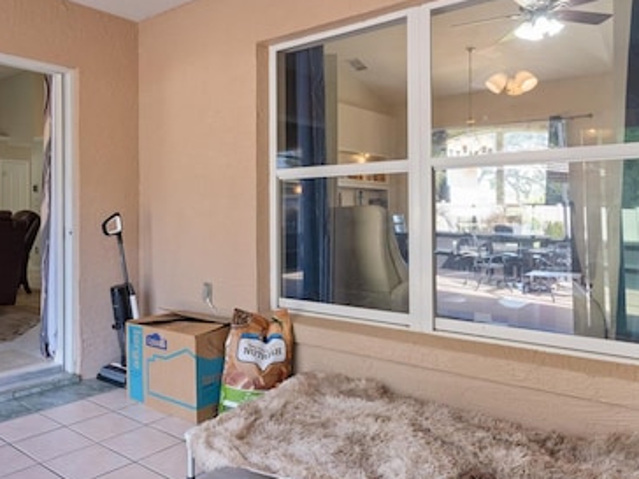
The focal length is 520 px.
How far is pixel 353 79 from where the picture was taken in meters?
3.25

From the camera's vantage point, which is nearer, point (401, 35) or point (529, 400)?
point (529, 400)

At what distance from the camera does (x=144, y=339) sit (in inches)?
126

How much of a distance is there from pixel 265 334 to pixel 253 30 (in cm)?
194

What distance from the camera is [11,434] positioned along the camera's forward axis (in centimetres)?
272

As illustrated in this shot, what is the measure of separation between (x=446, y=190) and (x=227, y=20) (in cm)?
186

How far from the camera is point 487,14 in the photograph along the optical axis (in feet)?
9.19

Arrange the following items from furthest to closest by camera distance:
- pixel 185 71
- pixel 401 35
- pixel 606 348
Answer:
pixel 185 71, pixel 401 35, pixel 606 348

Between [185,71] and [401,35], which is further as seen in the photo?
[185,71]

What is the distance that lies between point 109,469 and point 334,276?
1693 millimetres

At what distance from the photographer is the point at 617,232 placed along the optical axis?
252 centimetres

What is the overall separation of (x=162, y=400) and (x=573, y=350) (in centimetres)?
222

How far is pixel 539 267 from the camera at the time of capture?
2.70 m

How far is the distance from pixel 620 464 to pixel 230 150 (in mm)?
2589

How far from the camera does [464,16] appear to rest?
285 centimetres

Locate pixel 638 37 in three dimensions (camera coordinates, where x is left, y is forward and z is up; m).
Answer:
(-1.32, 2.45, 0.86)

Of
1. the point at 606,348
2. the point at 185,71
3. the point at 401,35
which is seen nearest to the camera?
the point at 606,348

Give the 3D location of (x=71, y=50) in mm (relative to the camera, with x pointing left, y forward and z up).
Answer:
(1788, 3522, 1368)

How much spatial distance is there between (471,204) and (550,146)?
1.46 ft

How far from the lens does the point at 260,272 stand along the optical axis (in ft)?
11.3

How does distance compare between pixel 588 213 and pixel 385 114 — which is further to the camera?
pixel 385 114

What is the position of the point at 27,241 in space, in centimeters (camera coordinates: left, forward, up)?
(338, 561, -2)

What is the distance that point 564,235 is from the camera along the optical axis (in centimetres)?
263
